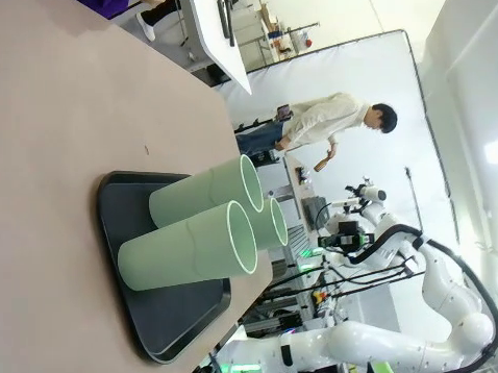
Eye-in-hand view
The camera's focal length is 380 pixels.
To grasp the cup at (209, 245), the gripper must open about 6.9 centimetres.
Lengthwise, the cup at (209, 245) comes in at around 17.1 centimetres.
